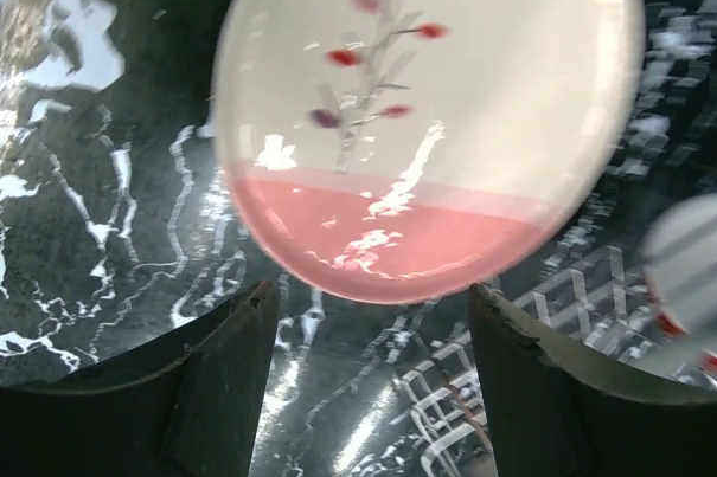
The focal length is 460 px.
Moving left or right — which one takes the gripper toward the cream-and-pink plate at column 422, row 98? -> right
With the gripper camera fixed, should the dish rack at column 594, row 301 be shifted right or left to centre it horizontally? -> left
The cream-and-pink plate at column 422, row 98 is the goal: which vertical direction on screen gets the dish rack at column 594, row 301 there? -> up
